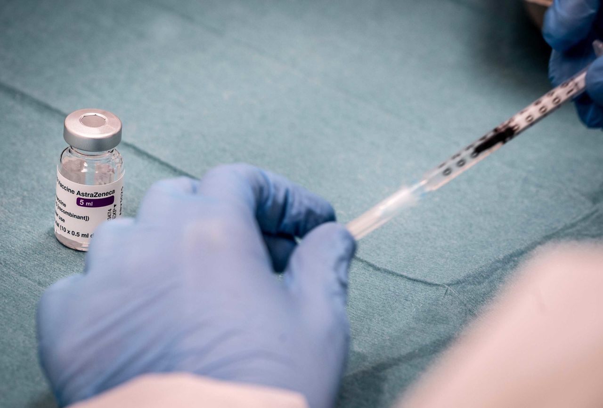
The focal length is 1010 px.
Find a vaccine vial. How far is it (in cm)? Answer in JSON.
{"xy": [88, 176], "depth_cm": 36.3}
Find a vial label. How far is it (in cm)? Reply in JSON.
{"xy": [85, 206], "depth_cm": 35.1}
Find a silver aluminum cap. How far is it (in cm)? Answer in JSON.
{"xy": [92, 130], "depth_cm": 34.4}
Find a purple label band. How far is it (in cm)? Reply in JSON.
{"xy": [95, 201], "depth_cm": 35.1}
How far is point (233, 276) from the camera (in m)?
0.29
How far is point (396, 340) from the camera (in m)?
0.35
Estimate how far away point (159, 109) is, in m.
0.46
